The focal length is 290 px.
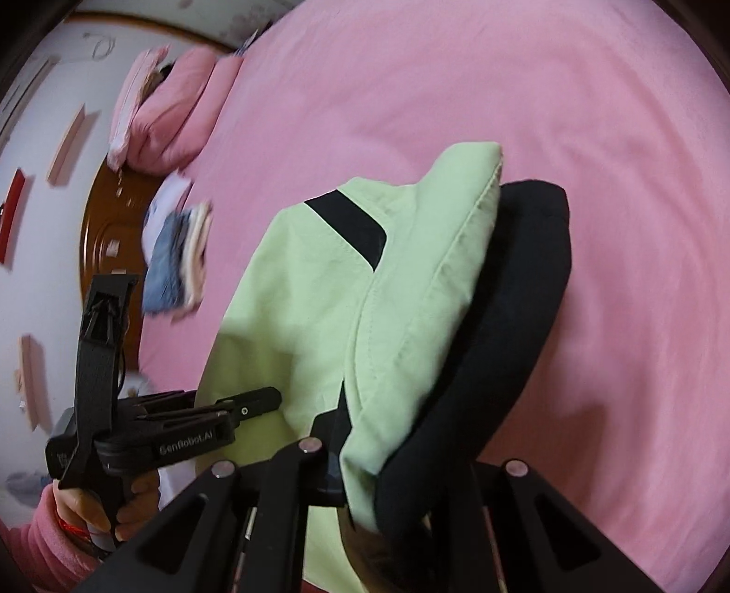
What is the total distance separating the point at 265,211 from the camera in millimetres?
472

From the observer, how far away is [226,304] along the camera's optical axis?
0.537 meters

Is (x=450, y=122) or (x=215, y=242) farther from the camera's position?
(x=215, y=242)

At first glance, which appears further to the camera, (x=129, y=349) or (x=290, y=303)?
(x=129, y=349)

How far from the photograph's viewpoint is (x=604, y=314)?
0.484 feet

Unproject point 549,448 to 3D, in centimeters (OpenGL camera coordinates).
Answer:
(13.5, -10.8, -15.5)

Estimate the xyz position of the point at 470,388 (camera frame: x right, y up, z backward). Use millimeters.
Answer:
(25, -21, -62)

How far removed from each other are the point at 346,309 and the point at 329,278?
0.031 m

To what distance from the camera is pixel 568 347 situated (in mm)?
162

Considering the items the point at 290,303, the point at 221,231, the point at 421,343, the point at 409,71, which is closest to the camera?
the point at 421,343

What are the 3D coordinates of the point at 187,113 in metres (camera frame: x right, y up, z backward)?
(-0.778, 0.828, -0.896)

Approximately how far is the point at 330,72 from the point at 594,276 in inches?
21.02

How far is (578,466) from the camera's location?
0.134 meters

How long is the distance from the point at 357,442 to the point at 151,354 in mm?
1342

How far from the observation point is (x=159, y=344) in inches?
35.69

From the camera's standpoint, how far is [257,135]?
573mm

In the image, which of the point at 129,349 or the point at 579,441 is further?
the point at 129,349

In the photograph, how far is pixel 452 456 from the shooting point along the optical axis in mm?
60

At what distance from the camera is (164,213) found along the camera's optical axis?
0.882m

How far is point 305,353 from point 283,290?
6.0cm

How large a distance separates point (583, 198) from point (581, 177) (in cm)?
1.9

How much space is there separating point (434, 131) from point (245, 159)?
0.506 m

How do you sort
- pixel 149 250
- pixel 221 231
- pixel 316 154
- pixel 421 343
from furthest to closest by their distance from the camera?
pixel 149 250, pixel 221 231, pixel 316 154, pixel 421 343
